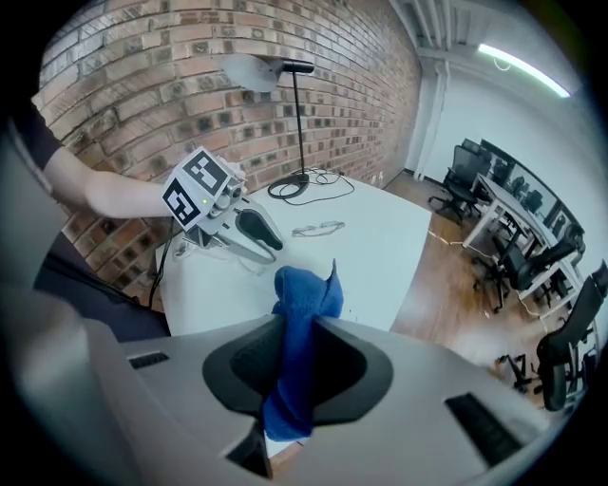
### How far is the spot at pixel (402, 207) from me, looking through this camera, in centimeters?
Roughly 45.5 cm

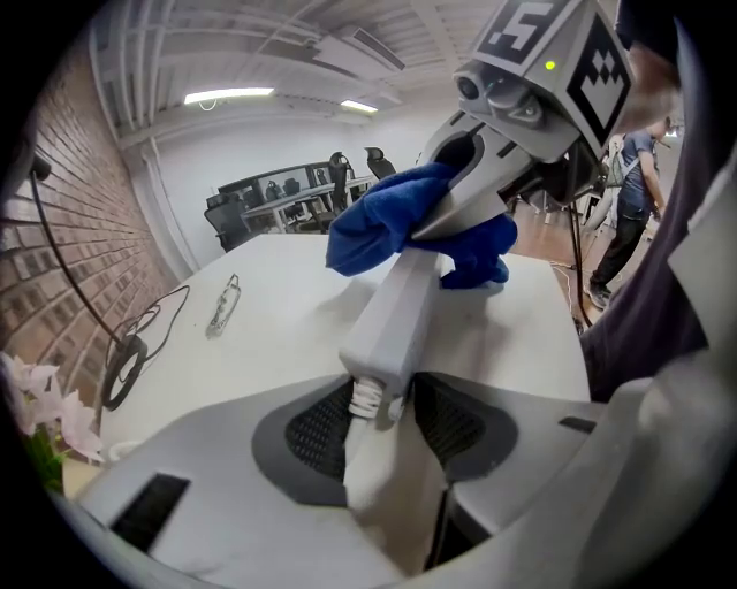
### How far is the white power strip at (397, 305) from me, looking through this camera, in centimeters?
Roughly 9.7 cm

